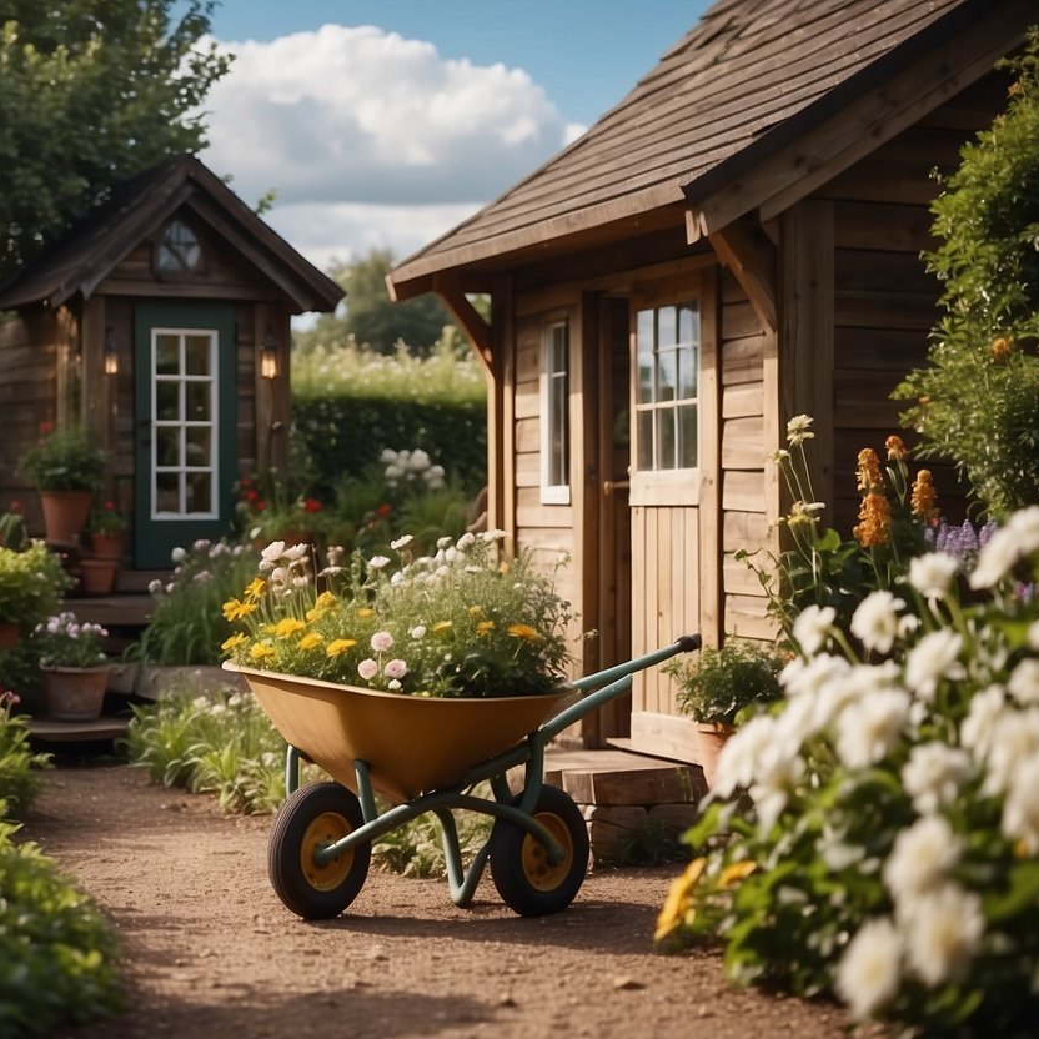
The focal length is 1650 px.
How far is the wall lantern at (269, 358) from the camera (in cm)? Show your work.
Endpoints: (268, 330), (268, 380)
Physical span ≈ 41.8 cm
Span in pixels = 380 - 330 = 50 px
Distance from the camera = focal length * physical span / span in pixels = 1650 * 41.8 / 50 = 1379.4 cm
